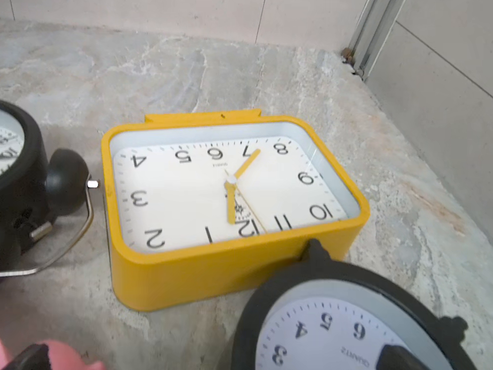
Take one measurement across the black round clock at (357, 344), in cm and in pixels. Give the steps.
Real span ≈ 9.9 cm
Edge pixels: (228, 344), (459, 344)
Span in pixels = 459 - 228 = 231 px
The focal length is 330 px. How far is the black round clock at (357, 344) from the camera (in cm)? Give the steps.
Depth = focal length · real span / span in pixels = 330 · 9.9 / 231 = 14.1 cm
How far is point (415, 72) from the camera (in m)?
0.394
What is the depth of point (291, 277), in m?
0.153
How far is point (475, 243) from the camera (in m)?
0.248
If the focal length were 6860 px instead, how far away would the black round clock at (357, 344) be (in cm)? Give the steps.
Depth = focal length · real span / span in pixels = 6860 · 9.9 / 231 = 294.0 cm
